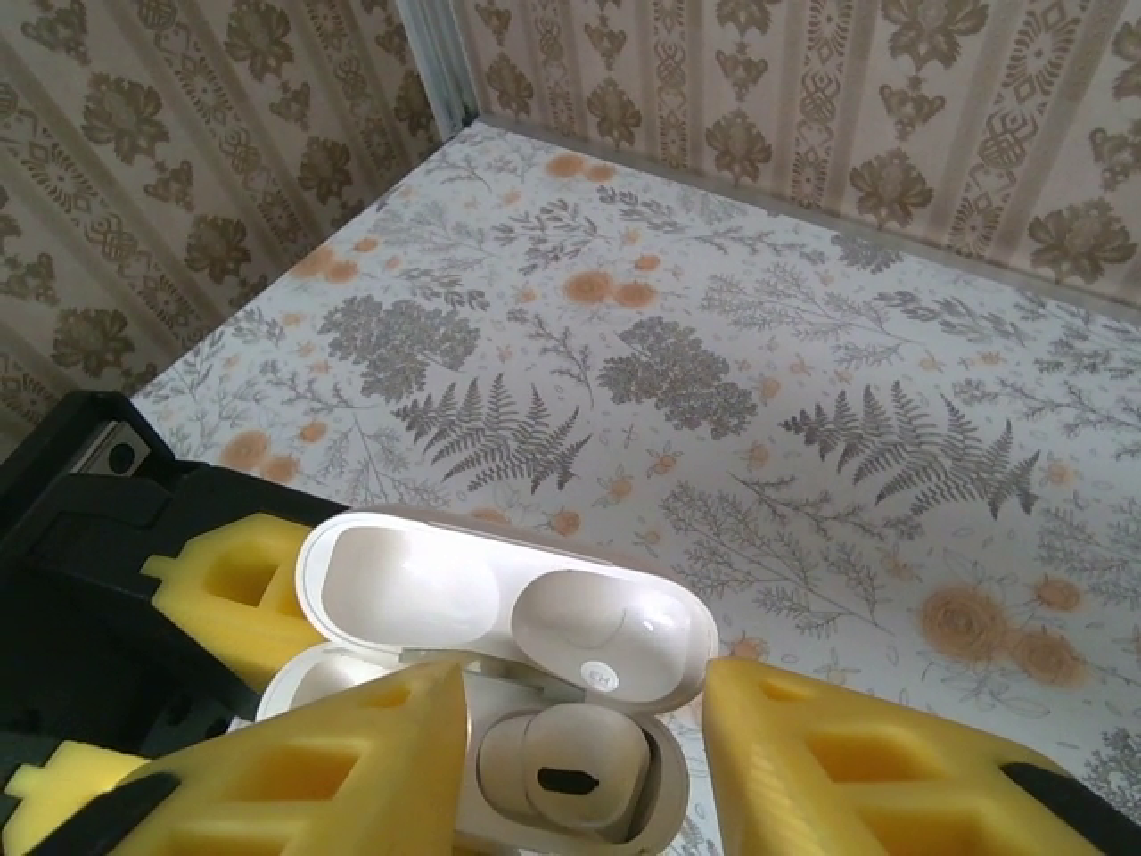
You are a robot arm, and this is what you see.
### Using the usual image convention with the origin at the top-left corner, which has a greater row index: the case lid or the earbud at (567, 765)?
the earbud

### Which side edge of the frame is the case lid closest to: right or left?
left

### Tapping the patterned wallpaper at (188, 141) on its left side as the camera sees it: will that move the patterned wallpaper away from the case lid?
no

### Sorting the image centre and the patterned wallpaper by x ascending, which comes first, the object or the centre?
the object

